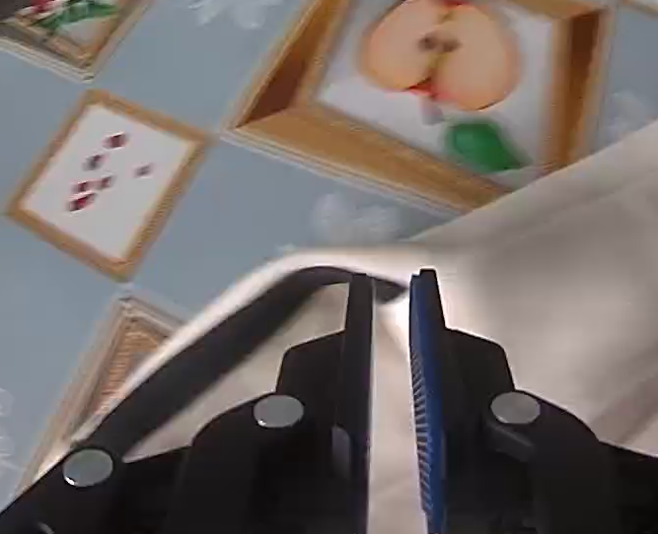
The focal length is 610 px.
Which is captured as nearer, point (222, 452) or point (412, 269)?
point (222, 452)

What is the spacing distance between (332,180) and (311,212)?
1.5 centimetres

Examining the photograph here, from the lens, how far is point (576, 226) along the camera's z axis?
0.177m

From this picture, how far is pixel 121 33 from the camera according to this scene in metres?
0.258

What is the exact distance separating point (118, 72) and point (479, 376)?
8.68 inches

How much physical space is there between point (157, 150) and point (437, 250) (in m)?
0.121

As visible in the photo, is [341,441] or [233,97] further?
[233,97]

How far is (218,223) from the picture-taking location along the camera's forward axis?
217 mm

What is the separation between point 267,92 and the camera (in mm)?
239

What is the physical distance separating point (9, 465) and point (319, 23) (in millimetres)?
220

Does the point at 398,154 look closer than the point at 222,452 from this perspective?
No

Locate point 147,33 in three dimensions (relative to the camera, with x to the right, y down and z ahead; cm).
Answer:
(-8.6, -10.4, 25.6)

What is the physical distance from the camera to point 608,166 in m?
0.189

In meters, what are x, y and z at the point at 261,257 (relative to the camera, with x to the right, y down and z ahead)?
(-0.023, -0.003, 0.210)

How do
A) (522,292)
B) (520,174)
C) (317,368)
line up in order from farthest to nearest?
(520,174) > (522,292) > (317,368)

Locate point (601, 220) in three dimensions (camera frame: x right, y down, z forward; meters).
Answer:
(0.085, -0.012, 0.177)

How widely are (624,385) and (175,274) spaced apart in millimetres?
151

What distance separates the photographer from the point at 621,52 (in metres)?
0.235

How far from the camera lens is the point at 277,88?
0.239m

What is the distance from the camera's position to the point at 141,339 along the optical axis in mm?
201

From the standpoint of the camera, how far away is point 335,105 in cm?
23.4

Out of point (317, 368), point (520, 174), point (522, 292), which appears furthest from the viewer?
point (520, 174)

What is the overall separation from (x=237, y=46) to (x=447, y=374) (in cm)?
20.4
